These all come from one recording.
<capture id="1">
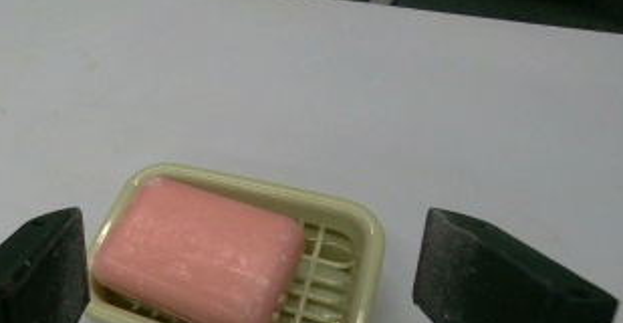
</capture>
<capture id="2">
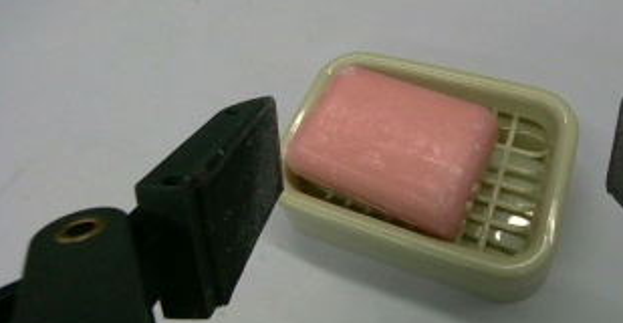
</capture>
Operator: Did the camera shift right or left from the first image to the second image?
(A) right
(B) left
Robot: B
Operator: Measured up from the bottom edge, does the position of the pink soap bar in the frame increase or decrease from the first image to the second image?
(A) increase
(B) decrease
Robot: A
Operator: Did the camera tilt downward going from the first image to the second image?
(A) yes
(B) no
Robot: A
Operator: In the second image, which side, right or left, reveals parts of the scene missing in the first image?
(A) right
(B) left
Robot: B
